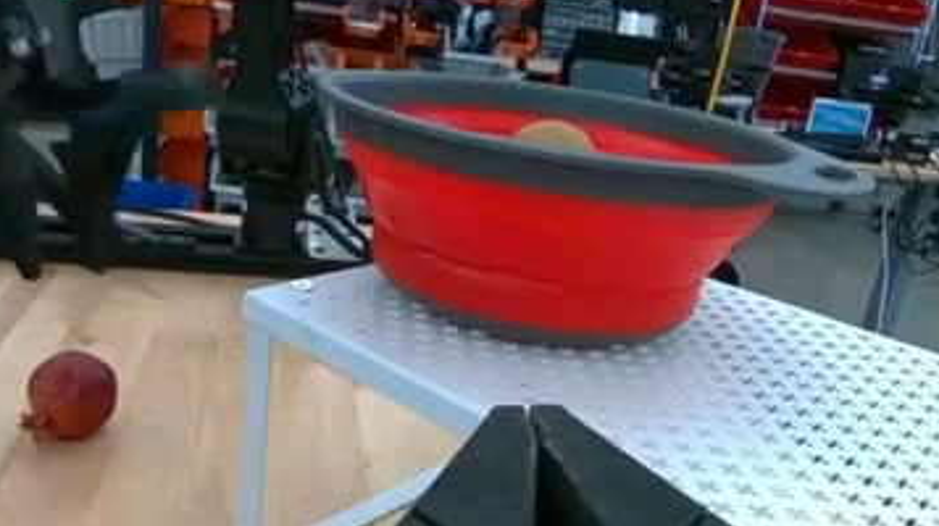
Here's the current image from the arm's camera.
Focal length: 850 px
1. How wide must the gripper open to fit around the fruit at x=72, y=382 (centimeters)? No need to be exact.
4
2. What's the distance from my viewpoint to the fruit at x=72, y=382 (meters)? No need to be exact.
0.46
